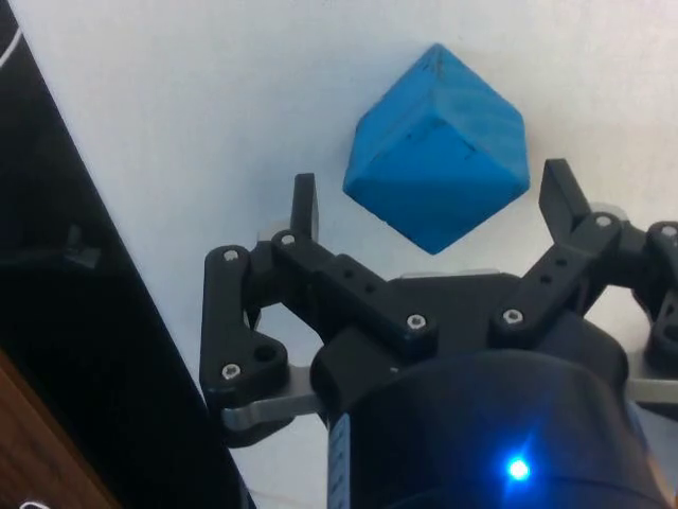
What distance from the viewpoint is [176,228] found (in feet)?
1.14

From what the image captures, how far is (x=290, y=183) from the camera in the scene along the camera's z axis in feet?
1.03

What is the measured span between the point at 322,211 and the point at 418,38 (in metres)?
0.10

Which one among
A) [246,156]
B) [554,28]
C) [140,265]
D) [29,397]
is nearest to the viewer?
[554,28]

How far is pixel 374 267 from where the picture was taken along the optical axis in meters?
0.34

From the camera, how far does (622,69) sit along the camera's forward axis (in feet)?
0.81

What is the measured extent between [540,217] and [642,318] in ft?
0.29

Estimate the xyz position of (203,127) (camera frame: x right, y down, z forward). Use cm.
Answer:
(-6.4, -6.4, 29.9)

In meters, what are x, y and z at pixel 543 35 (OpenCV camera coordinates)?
(0.076, -0.087, 0.244)

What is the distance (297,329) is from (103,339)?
668 mm

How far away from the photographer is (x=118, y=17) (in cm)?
26.7

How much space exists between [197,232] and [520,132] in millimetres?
180

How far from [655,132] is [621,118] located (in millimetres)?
15

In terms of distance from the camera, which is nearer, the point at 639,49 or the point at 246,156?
the point at 639,49

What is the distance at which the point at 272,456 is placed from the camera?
51.0cm

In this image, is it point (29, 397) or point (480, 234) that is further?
point (29, 397)

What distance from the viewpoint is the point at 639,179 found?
280mm

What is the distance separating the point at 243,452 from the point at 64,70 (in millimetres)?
327

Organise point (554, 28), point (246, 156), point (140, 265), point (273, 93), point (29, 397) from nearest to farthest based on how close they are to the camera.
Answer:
point (554, 28) < point (273, 93) < point (246, 156) < point (140, 265) < point (29, 397)

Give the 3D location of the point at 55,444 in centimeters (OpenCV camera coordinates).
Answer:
(-28.3, 17.7, 64.4)

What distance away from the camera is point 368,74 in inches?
10.49

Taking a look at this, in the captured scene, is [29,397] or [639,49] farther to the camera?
[29,397]

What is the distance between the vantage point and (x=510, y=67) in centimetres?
25.5
